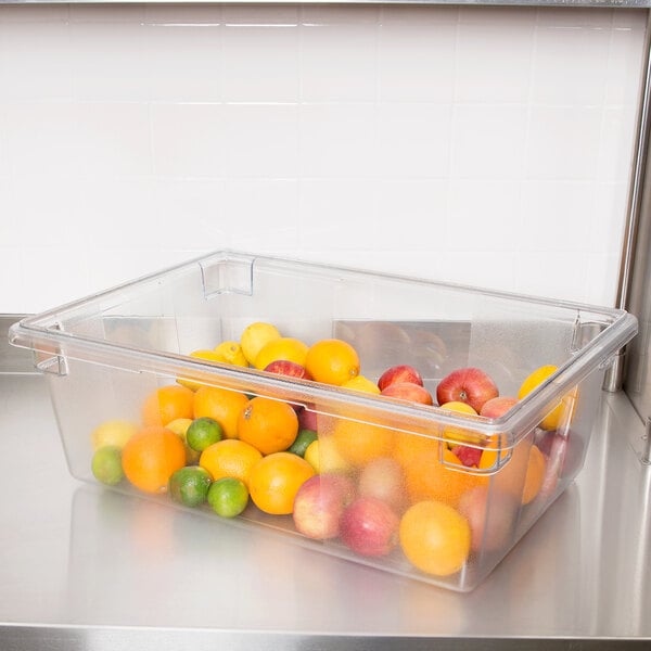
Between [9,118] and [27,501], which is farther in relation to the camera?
[9,118]

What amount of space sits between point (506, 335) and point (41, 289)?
0.69m

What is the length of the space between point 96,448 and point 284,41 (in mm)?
605

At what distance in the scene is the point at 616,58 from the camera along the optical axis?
3.86ft

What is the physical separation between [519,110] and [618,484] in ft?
1.72

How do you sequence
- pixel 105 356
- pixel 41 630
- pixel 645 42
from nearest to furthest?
pixel 41 630, pixel 105 356, pixel 645 42

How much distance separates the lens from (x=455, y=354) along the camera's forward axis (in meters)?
1.17

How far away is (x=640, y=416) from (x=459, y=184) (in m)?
0.41

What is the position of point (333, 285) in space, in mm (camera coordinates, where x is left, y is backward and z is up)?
(-11, -1205, 55)

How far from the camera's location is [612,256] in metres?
1.25

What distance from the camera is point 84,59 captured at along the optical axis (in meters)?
1.21

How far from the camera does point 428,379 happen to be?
1.18m

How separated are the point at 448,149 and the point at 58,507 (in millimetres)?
704

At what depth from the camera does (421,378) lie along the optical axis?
3.82ft

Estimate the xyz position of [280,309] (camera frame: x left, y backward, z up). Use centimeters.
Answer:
(6, -123, 2)

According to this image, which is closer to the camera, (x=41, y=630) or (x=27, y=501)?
(x=41, y=630)

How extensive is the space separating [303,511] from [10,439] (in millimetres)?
488

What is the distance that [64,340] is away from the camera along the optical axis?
933 millimetres

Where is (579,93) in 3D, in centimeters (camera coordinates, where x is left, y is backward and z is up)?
(-35, -119, 32)

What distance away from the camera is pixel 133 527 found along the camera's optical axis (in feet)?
3.04

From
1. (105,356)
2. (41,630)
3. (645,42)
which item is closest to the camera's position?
(41,630)

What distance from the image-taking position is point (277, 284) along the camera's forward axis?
1232 millimetres

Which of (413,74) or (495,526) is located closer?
(495,526)
